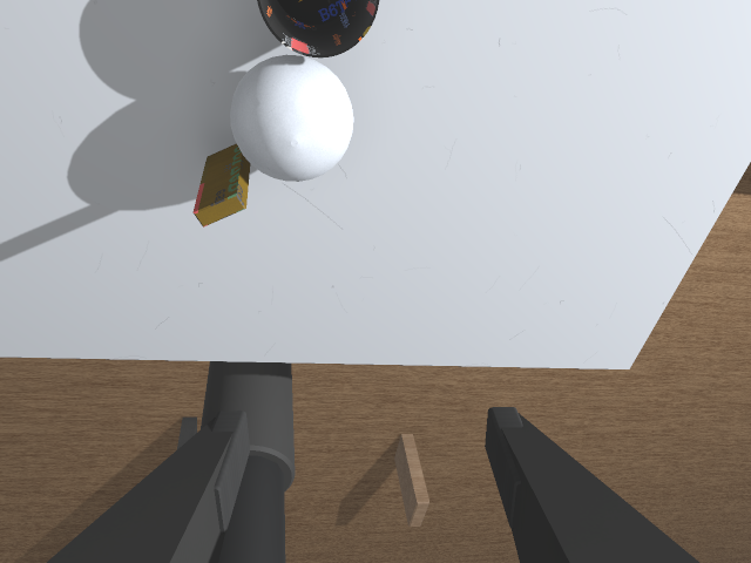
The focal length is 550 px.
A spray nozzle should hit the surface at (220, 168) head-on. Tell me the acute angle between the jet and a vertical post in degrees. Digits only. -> 90
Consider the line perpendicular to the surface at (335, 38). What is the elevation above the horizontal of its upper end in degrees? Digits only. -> 7
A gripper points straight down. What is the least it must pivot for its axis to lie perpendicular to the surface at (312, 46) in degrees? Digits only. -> 86
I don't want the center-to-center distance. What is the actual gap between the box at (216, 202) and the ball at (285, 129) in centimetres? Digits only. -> 0.5
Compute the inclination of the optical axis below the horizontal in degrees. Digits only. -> 53
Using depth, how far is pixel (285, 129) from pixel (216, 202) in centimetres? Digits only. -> 5.2
